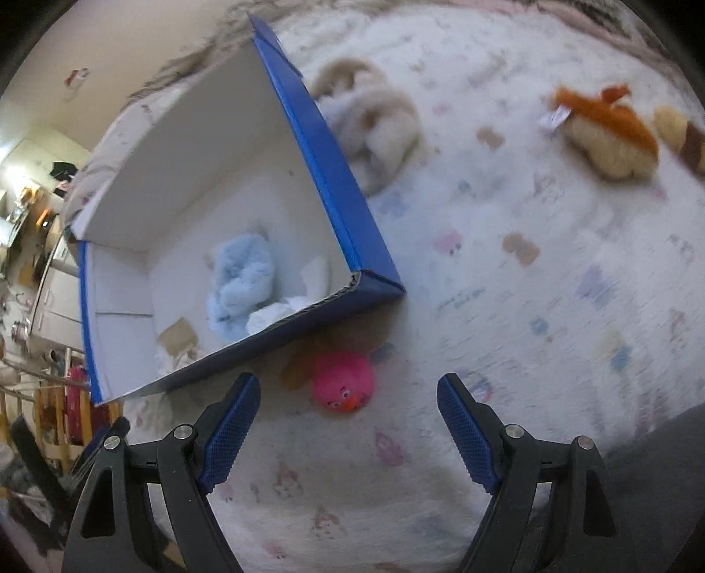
Input: In terms of depth, which comes first from the camera: point (329, 434) or point (278, 393)? Tell me briefly.
Output: From the camera's viewpoint, the closer of point (329, 434) and point (278, 393) is point (329, 434).
Input: How far from the camera would you say point (306, 286) is? Give it in mm. Tell me briefly.
Output: Point (306, 286) has a depth from the camera of 223 millimeters.
Input: In terms of depth, which comes first from the camera: point (398, 493) or point (355, 316)? Tell me briefly.
Output: Of point (398, 493) and point (355, 316), nearest the camera position is point (398, 493).
Input: How far away does point (547, 325) sit from the point where this was shot? Give it in mm. Tell me briefly.
Output: From where the picture was taken, point (547, 325) is about 139 millimeters away.
Input: What's the depth of point (370, 482) in this frame? Give it in mm. Tell me briefly.
Output: The z-distance from the camera to point (370, 482) is 158 millimeters.
Input: how far away is point (370, 482) from point (278, 393)
Give it in mm. Tell me briefly.
Output: Measured point to point, point (278, 393) and point (370, 482) are 105 millimeters apart.
